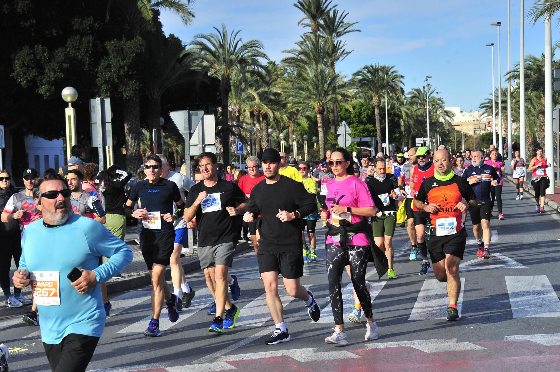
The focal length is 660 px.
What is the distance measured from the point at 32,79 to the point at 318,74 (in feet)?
57.0

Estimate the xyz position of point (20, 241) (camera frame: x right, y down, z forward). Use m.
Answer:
(-3.60, 0.77, 9.20)

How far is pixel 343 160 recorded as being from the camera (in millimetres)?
6594

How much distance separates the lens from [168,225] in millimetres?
7254

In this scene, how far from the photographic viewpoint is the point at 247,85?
46.7m

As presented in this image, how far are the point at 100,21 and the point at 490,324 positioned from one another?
29.2 m

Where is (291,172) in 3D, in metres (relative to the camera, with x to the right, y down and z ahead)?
(0.21, -0.25, 11.88)

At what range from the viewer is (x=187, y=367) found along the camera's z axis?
5.73 meters

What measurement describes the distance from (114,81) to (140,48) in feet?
6.57

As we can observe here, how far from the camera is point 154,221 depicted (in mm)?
7195

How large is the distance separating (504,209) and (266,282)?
54.0ft

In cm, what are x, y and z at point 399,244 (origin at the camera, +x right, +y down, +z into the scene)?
(263, 128, 1452)

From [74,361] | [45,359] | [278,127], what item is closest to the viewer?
[74,361]

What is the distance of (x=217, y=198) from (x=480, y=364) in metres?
3.24

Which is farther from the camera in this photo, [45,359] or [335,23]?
[335,23]

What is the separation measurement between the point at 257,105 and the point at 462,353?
43924 millimetres

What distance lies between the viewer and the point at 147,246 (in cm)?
720

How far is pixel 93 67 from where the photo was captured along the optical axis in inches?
1245

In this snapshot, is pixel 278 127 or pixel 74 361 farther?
pixel 278 127

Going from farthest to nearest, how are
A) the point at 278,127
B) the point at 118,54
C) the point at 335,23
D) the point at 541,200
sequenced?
the point at 278,127
the point at 335,23
the point at 118,54
the point at 541,200

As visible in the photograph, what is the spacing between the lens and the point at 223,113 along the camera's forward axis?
126 ft

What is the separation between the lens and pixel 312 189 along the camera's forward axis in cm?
1278

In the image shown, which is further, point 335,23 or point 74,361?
point 335,23
